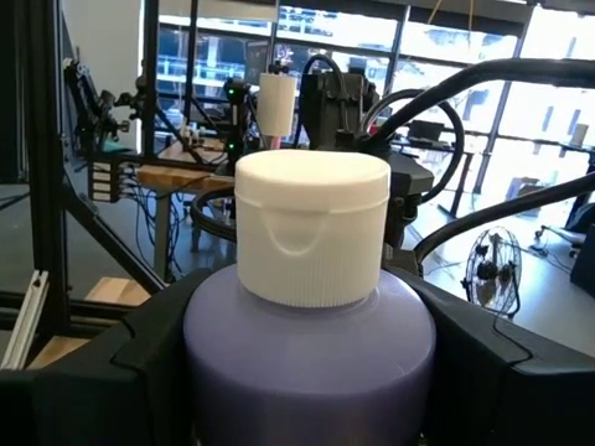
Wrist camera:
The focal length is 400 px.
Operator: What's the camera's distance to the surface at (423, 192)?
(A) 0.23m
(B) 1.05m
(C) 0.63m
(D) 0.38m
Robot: (A)
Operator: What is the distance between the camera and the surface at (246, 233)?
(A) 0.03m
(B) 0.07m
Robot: (B)
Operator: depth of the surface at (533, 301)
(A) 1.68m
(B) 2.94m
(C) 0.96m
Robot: (B)
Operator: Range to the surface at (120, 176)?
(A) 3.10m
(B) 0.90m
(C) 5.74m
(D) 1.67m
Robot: (D)
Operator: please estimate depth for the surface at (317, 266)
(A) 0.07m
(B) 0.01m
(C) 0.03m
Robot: (A)
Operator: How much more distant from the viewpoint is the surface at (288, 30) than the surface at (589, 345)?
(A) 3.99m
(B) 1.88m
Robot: (B)
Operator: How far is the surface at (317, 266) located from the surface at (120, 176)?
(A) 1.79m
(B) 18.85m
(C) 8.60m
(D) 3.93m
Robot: (A)
